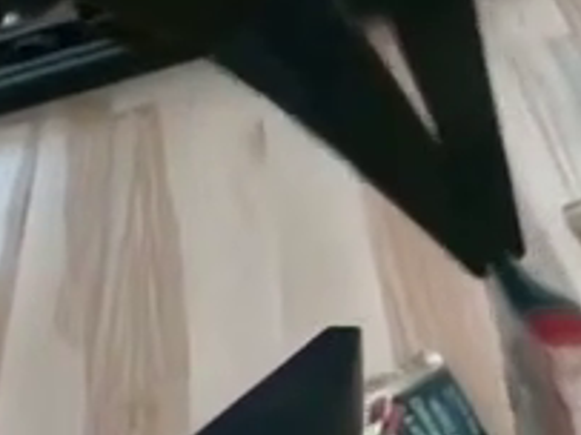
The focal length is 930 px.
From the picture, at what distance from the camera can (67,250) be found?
486mm

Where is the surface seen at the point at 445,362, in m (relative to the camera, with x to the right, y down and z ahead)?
(0.062, 0.057, 0.365)

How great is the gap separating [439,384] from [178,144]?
226mm

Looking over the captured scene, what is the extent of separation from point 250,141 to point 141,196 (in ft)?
0.21

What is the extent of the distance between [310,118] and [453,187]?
2.4 centimetres

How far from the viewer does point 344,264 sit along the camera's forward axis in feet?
1.39

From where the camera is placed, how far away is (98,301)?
45.2 centimetres

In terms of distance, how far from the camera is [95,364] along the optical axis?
0.42 meters

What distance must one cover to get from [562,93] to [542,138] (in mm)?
35

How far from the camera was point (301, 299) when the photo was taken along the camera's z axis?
1.361 ft

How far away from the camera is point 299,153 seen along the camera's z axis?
1.592ft

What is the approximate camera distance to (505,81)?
0.48 m

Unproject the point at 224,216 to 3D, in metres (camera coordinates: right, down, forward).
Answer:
(-0.031, -0.001, 0.468)

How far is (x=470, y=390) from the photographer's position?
14.03 inches

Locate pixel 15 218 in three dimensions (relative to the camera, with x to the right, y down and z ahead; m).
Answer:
(-0.144, 0.000, 0.517)

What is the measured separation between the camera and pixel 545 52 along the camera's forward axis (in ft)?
1.59
